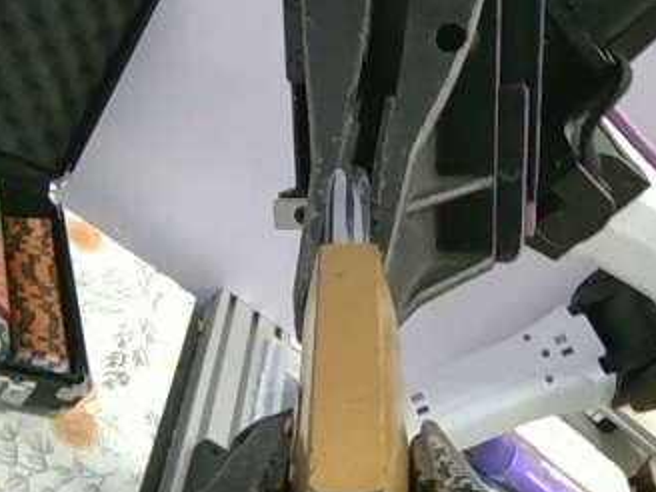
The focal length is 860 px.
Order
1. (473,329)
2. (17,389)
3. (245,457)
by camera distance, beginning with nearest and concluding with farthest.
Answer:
(245,457), (17,389), (473,329)

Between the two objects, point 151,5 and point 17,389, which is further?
point 151,5

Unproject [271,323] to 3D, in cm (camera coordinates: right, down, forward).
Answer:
(-5.9, 8.3, 91.0)

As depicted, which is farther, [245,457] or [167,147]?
[167,147]

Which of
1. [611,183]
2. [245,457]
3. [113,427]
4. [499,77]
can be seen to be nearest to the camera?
[245,457]

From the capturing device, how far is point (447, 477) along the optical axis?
0.360 feet

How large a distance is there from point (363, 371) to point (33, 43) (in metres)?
0.66

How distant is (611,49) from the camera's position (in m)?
0.32

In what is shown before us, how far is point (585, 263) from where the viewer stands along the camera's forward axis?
2.826ft

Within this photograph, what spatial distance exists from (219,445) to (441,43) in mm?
550

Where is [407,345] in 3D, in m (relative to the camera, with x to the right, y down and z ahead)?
(0.086, 0.108, 0.923)

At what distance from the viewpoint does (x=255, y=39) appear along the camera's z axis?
0.77 meters

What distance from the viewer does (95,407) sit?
26.21 inches

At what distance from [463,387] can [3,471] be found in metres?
0.31

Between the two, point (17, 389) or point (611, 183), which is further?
point (17, 389)

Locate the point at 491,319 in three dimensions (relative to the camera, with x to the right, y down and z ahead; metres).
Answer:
(0.173, 0.078, 0.901)

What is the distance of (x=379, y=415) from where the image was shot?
10.6 cm

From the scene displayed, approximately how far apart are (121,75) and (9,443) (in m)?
0.32

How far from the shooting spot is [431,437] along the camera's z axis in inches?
5.11

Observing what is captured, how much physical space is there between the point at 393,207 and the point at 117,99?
0.65 m

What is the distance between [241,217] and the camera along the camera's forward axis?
858 millimetres

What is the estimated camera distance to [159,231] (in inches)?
34.02

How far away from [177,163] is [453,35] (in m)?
0.63
